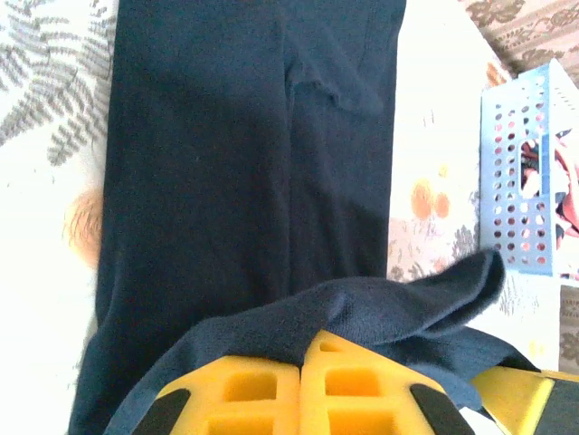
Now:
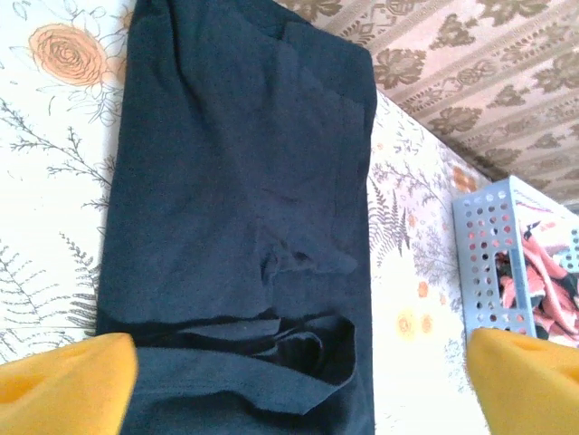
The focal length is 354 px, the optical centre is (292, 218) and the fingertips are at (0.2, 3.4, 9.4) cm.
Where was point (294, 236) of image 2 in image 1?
[322, 52]
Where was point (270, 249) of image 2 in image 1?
[295, 54]
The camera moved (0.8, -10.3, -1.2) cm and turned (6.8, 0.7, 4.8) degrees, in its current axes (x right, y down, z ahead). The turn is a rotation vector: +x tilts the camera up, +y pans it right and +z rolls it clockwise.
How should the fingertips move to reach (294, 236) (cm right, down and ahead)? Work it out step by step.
Match in image 1: (322, 52)
Lens distortion: small
Without the rotation = (322, 52) rotated by (-6.8, -0.7, -4.8) degrees = (305, 99)
Shift in y = 99 - 236 = -137 px
Pixels from centre = 99 - 218 = -119 px
Depth = (focal length · move down - pixels from centre · move ahead) / shift = (354 · (-10.3) - (-119) · (-1.2)) / (-137) = (-3646.2 - 142.8) / (-137) = -3789 / (-137) = 27.7 cm
Right of the camera = (x - centre x) · depth / focal length = (294 - 292) · 27.7 / 354 = 0.2 cm
Down from the camera = (y - centre y) · depth / focal length = (236 - 218) · 27.7 / 354 = 1.4 cm
From the fingertips = (right, down, depth) - fingertips = (0.2, 1.4, 27.7) - (0.2, 3.4, 9.4) = (0.0, -2.0, 18.3) cm
If I closed now, would that point be between the fingertips? no
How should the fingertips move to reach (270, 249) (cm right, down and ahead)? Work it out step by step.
Match in image 1: (295, 54)
Lens distortion: small
Without the rotation = (295, 54) rotated by (-6.8, -0.7, -4.8) degrees = (279, 103)
Shift in y = 103 - 249 = -146 px
Pixels from centre = 103 - 218 = -115 px
Depth = (focal length · move down - pixels from centre · move ahead) / shift = (354 · (-10.3) - (-115) · (-1.2)) / (-146) = (-3646.2 - 138) / (-146) = -3784.2 / (-146) = 25.9 cm
Right of the camera = (x - centre x) · depth / focal length = (270 - 292) · 25.9 / 354 = -1.6 cm
Down from the camera = (y - centre y) · depth / focal length = (249 - 218) · 25.9 / 354 = 2.3 cm
From the fingertips = (right, down, depth) - fingertips = (-1.6, 2.3, 25.9) - (0.2, 3.4, 9.4) = (-1.8, -1.1, 16.5) cm
If I closed now, would that point be between the fingertips? no
